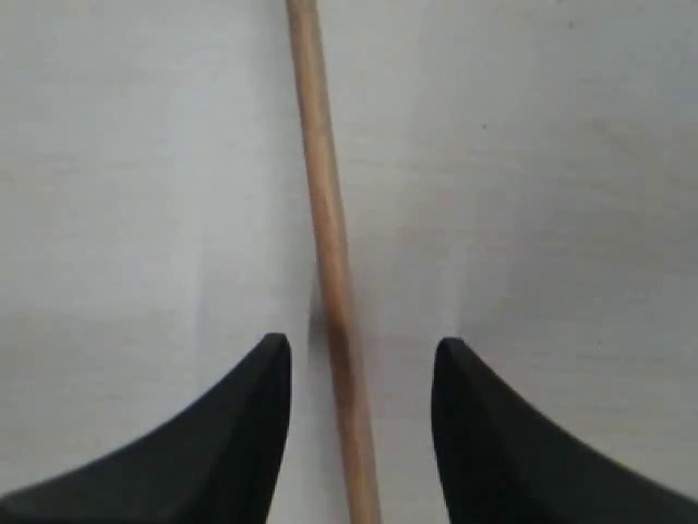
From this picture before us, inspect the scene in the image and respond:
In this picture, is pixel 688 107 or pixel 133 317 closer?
pixel 688 107

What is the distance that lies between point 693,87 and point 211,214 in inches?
4.59

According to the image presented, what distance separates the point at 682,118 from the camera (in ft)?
0.403

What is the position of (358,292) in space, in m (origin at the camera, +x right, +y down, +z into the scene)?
(0.003, 0.013, 0.137)

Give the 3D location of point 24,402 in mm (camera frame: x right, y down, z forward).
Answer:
(-89, 45, 150)

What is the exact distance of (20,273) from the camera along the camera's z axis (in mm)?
144

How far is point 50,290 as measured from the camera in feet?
0.473

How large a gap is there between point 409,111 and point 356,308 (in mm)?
50

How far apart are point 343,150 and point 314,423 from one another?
72mm

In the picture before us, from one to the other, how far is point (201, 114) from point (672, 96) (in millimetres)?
110

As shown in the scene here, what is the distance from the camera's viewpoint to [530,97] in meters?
0.125

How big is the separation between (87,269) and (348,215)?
70 millimetres

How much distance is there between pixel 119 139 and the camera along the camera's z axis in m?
0.136

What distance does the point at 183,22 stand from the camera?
13.0cm

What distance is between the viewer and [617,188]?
127 millimetres

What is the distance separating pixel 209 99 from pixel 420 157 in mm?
53

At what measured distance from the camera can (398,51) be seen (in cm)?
12.6

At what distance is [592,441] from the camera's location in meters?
0.137

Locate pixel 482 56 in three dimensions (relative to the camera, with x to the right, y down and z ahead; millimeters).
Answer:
(31, -43, 125)
